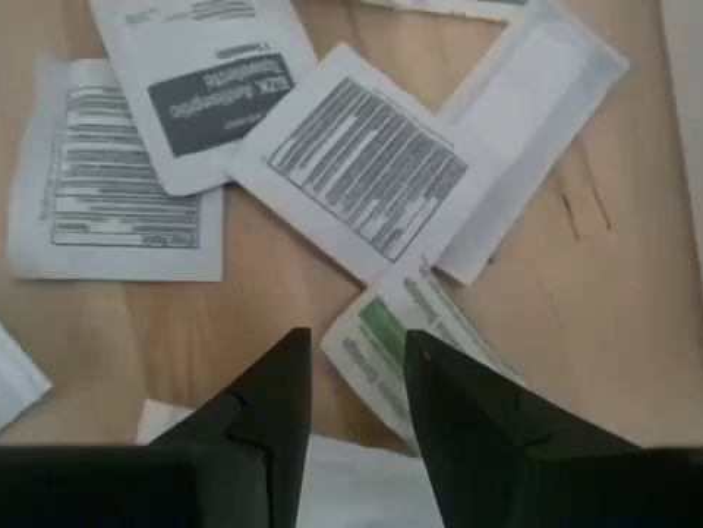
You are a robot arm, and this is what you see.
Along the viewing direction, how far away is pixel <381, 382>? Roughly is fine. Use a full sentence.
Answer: The distance between the lens and pixel <381, 382> is 12 centimeters.
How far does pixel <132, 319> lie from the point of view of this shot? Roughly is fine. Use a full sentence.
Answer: In camera coordinates, pixel <132, 319> has a depth of 11 centimeters.
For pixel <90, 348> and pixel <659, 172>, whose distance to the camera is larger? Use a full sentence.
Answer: Between pixel <659, 172> and pixel <90, 348>, the one that lies farther from the camera is pixel <659, 172>.
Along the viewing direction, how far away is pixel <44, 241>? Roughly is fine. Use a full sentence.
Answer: The z-distance from the camera to pixel <44, 241> is 11 centimeters.
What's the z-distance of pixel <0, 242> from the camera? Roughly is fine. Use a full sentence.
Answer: The distance from the camera to pixel <0, 242> is 11 centimeters.
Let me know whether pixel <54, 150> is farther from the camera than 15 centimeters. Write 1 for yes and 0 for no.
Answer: 0
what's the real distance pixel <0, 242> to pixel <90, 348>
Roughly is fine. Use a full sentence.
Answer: Measured in 3D, the distance from pixel <0, 242> to pixel <90, 348> is 3 centimeters.
